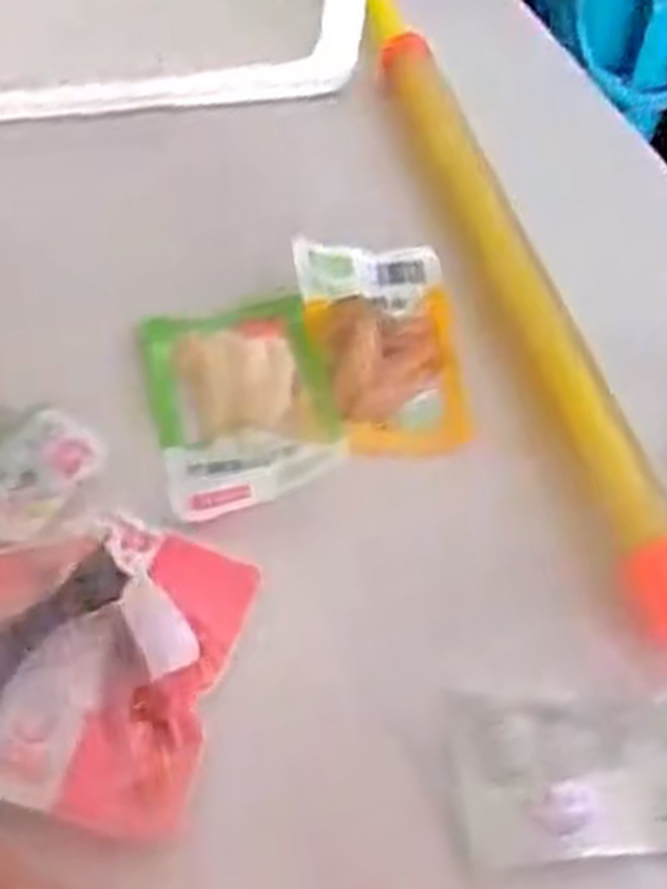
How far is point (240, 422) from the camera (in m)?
0.56
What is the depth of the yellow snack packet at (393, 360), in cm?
59.0
